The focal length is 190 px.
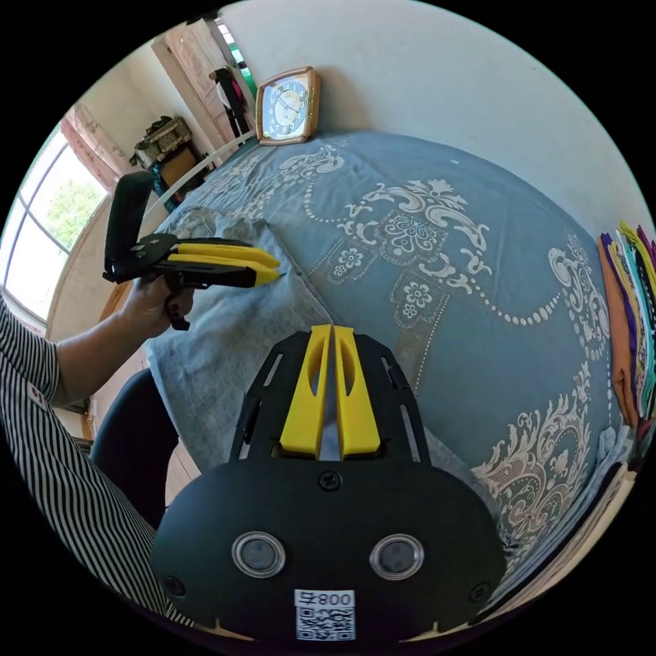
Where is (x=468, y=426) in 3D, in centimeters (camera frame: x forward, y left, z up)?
(18.4, -17.0, -11.4)

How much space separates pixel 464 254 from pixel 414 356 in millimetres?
205

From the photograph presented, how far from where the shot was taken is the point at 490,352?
0.675 feet

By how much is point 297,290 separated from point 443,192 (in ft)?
1.297

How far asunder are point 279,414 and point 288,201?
19.92 inches

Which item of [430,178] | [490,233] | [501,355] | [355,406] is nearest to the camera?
[355,406]

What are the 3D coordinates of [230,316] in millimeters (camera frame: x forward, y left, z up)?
(303, 172, 29)

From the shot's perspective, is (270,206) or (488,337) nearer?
(488,337)

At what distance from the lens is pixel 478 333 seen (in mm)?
219

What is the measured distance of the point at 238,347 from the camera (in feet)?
0.909

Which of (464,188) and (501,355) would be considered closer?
(501,355)

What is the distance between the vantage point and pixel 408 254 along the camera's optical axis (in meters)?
0.284

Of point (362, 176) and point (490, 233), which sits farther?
point (362, 176)

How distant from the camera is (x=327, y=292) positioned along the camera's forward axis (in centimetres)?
29.0

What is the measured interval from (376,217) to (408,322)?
223mm

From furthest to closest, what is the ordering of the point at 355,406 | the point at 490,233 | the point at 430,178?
the point at 430,178
the point at 490,233
the point at 355,406

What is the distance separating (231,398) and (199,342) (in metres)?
0.132

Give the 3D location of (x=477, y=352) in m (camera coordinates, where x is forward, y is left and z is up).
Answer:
(0.211, -0.196, -0.025)

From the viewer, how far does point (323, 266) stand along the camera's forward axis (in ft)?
1.018

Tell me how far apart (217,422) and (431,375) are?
0.302 metres

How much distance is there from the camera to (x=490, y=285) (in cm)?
23.4

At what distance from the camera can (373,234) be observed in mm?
313

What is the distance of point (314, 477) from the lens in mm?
45
